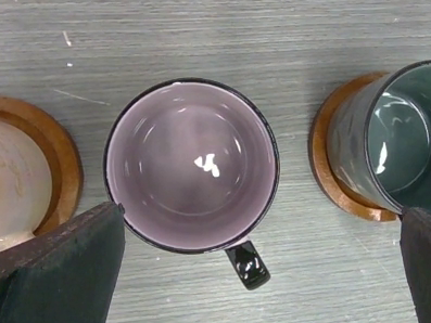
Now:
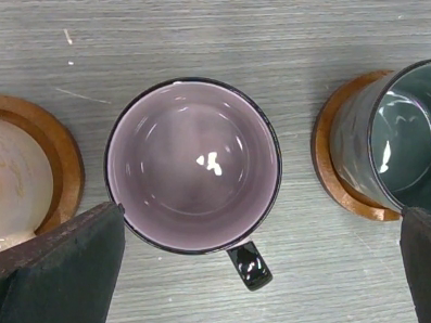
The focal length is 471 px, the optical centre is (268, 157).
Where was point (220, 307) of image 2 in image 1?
[218, 307]
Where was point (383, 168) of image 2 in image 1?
[380, 169]
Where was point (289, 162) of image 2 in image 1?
[286, 162]
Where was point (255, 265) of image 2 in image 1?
[253, 264]
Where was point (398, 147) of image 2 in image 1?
[395, 148]
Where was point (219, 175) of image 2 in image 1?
[217, 176]
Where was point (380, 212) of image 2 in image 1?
[377, 213]
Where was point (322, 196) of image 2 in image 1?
[320, 197]
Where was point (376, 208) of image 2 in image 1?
[372, 209]
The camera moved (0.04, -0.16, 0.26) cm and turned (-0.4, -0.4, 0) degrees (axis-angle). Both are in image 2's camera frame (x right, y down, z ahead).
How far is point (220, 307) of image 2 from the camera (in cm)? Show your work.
Same point in image 1: (218, 307)
Lens distortion: small
Without the rotation = (218, 307) rotated by (0.4, 0.4, 0) degrees = (221, 303)
Shift in y = 303 − 307 = -4 px, too small to triangulate
Estimated depth ≈ 33.2 cm
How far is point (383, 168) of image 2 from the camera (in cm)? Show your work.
Same point in image 1: (380, 169)
Lens distortion: small
Without the rotation = (380, 169) rotated by (0.4, 0.4, 0) degrees = (383, 166)
Shift in y = 166 − 168 = -2 px, too small to triangulate
Estimated depth ≈ 34.2 cm
